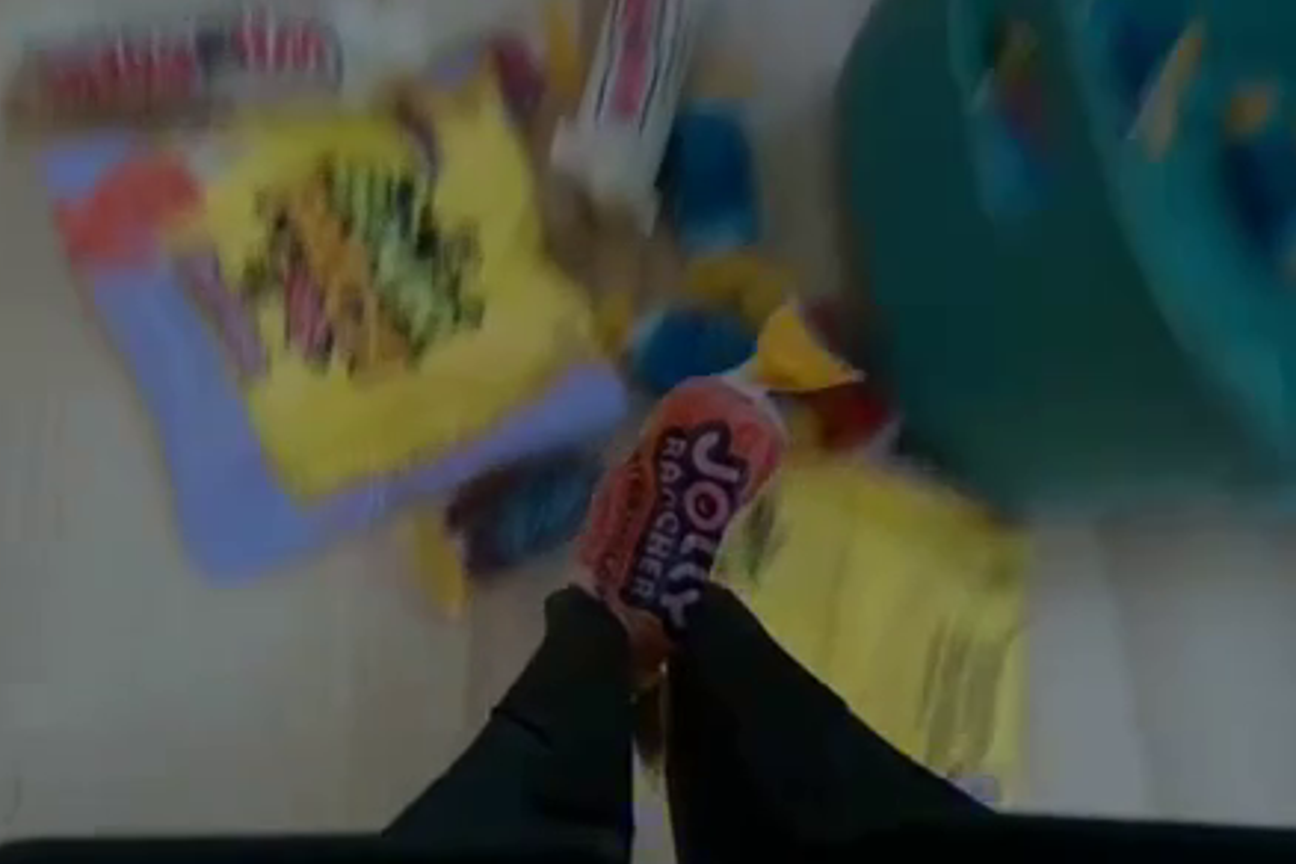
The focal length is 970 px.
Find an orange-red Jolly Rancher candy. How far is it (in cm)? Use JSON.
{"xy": [676, 519], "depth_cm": 9.7}
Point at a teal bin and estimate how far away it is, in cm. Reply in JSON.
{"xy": [1188, 193], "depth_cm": 24.0}
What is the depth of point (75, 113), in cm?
17.3
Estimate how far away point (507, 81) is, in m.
0.19
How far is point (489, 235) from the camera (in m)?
0.18
